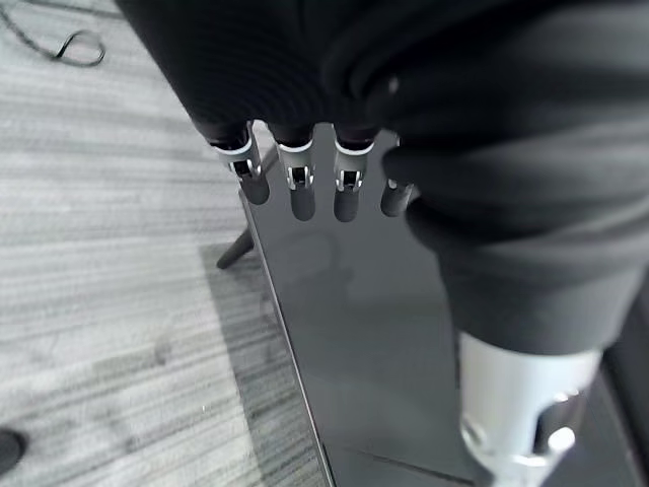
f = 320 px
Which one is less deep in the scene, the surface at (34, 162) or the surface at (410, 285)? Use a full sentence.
Between the surface at (410, 285) and the surface at (34, 162), the nearer to the camera turns out to be the surface at (410, 285).
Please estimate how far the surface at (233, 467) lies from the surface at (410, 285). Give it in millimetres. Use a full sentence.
A straight line from the surface at (233, 467) to the surface at (410, 285) would be 535 mm long.
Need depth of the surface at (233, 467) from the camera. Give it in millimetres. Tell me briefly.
The surface at (233, 467) is at a depth of 594 mm.
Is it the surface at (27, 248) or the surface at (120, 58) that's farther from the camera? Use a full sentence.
Between the surface at (27, 248) and the surface at (120, 58), the one lying at greater depth is the surface at (120, 58).
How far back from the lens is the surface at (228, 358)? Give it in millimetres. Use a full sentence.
The range from the camera to the surface at (228, 358) is 631 mm.
